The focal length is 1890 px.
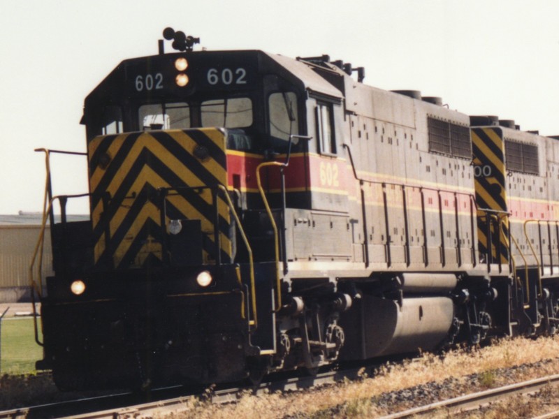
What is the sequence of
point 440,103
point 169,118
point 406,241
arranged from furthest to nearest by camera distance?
point 440,103 > point 406,241 > point 169,118

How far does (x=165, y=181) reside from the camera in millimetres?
20562

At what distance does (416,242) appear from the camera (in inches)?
1089

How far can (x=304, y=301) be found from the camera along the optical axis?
22062 millimetres

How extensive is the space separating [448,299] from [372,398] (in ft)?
28.1

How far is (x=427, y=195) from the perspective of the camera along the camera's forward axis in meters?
29.0

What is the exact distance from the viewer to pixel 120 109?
21.6 m

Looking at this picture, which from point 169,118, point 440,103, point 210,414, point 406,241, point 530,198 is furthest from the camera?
point 530,198

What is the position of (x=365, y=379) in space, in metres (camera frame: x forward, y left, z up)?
(23.77, -1.08, -2.14)

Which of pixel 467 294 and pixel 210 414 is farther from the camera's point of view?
pixel 467 294

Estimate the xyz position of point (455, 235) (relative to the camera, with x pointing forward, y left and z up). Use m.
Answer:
(30.19, -2.81, -0.42)

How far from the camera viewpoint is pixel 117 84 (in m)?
21.7

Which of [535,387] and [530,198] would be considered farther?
[530,198]

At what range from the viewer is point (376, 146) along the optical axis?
26.2 m

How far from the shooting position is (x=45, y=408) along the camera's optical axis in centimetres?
2019

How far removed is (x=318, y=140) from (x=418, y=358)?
773 centimetres

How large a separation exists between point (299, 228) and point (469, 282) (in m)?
10.8

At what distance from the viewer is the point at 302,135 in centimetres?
2106

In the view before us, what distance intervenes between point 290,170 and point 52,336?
3.34m

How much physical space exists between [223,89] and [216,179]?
3.66 feet

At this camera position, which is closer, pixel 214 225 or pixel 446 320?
pixel 214 225

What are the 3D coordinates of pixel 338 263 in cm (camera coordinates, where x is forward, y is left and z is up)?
(2236, -70, -64)

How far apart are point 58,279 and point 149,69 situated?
2674mm
